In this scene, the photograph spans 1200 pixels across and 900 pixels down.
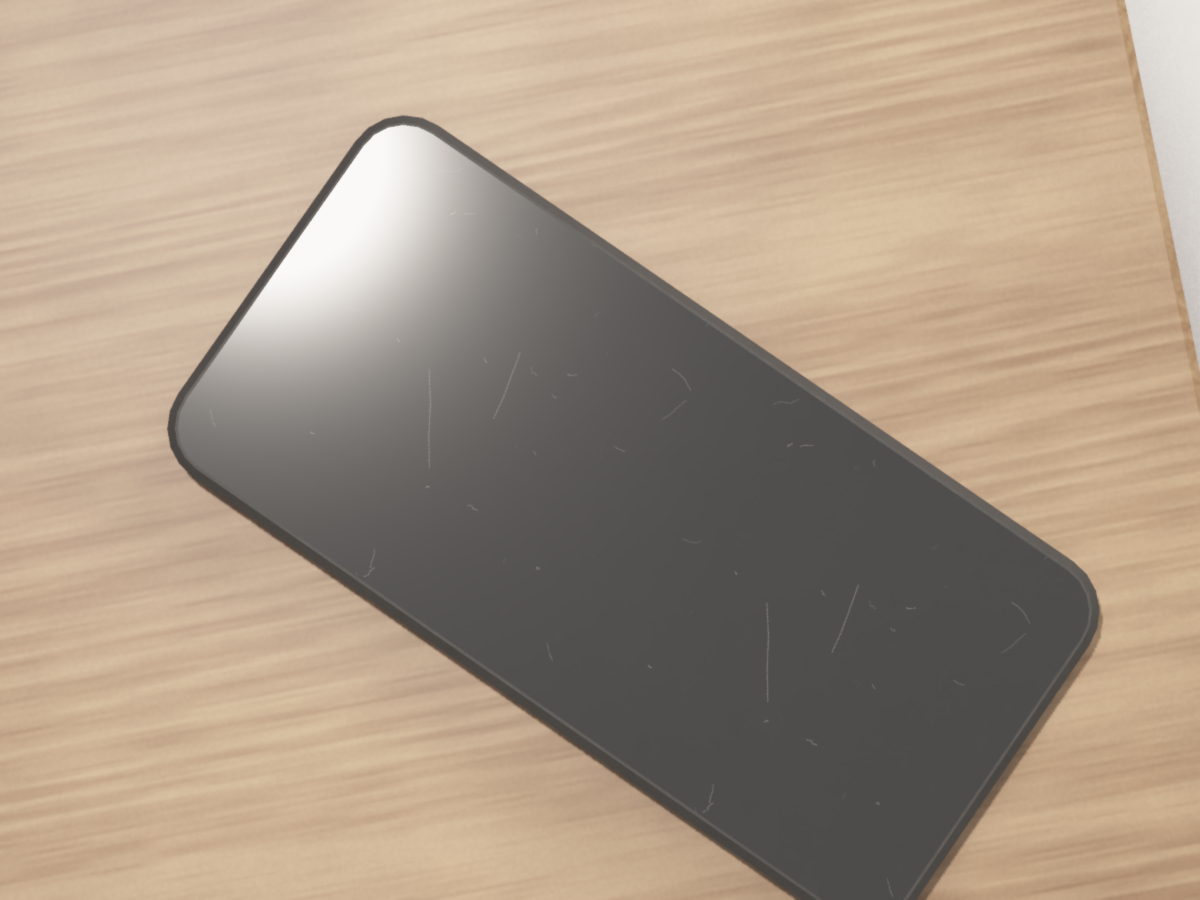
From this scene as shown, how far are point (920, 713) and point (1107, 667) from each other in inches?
1.36

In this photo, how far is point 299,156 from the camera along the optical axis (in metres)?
0.541

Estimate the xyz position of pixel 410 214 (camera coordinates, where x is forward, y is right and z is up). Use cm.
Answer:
(53.3, -3.2, 4.0)

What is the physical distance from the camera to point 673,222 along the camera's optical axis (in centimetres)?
54.1

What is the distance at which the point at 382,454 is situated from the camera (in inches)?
20.86

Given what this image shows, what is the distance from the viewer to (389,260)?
1.745ft

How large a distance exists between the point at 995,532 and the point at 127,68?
0.552ft

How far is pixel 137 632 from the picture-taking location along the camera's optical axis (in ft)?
1.759

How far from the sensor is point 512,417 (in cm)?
53.0

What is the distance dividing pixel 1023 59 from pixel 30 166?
172 millimetres

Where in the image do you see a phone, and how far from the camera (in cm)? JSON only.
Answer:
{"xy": [633, 519], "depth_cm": 52.9}

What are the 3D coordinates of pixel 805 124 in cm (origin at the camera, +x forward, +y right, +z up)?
(54.2, 3.5, 5.6)

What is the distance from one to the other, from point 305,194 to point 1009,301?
122 millimetres

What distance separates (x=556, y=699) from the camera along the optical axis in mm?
527

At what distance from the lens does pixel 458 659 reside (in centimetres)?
52.9
